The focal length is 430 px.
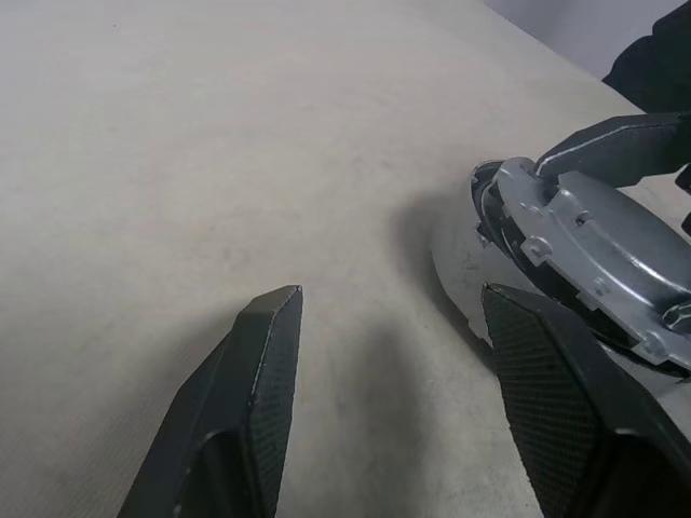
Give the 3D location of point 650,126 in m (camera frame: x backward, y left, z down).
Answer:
(-0.136, -0.098, -0.043)

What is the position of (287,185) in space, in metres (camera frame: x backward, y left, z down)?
(-0.156, 0.021, -0.028)

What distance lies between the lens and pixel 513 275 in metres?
0.11

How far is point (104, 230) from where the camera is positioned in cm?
11.7

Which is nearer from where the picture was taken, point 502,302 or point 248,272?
point 502,302

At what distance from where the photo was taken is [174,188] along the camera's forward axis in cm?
13.7

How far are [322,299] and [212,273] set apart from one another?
0.03 meters

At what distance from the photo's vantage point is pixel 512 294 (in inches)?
3.50

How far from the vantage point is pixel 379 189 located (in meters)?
0.17

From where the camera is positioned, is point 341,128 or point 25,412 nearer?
point 25,412

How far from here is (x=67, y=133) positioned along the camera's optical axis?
0.14 metres

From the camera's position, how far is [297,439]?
0.09m

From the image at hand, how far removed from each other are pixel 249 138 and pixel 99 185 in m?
0.06

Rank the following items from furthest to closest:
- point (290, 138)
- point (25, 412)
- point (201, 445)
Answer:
1. point (290, 138)
2. point (25, 412)
3. point (201, 445)

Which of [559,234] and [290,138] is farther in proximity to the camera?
[290,138]

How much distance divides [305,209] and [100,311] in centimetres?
7.2

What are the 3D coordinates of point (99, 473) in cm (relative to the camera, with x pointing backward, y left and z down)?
(-8.0, 4.6, 4.0)

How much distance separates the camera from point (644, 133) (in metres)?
0.14

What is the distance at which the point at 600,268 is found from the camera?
0.348 ft

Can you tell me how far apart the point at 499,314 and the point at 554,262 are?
26mm

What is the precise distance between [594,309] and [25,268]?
0.14m

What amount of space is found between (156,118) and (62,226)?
0.203 ft

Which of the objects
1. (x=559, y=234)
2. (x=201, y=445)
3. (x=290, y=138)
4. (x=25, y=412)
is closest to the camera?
(x=201, y=445)
